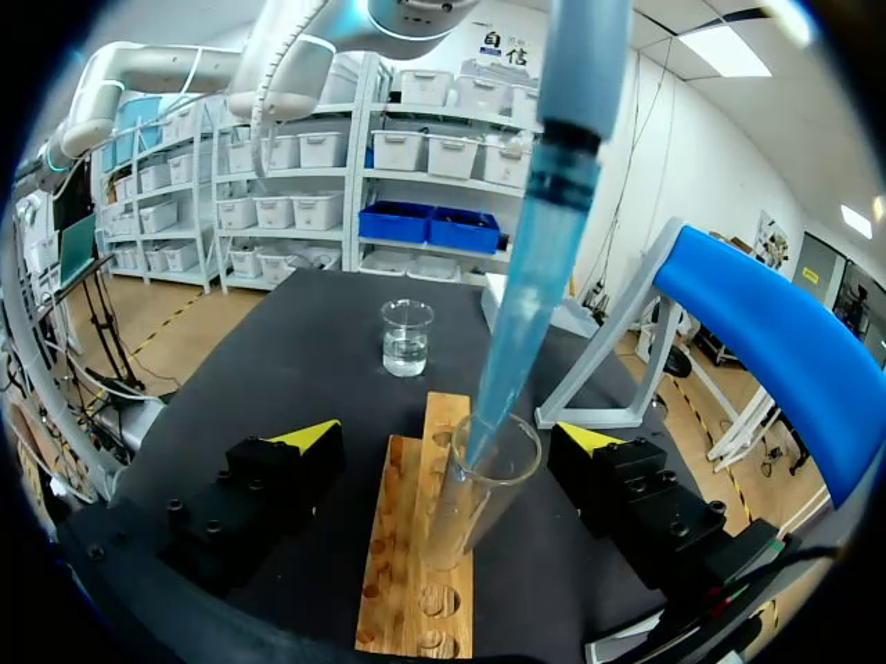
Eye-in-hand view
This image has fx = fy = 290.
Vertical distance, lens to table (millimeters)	259
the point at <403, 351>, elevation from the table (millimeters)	43
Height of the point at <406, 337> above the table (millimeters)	63
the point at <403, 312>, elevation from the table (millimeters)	73
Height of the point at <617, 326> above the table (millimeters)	148
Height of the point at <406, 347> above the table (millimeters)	48
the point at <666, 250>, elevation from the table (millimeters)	234
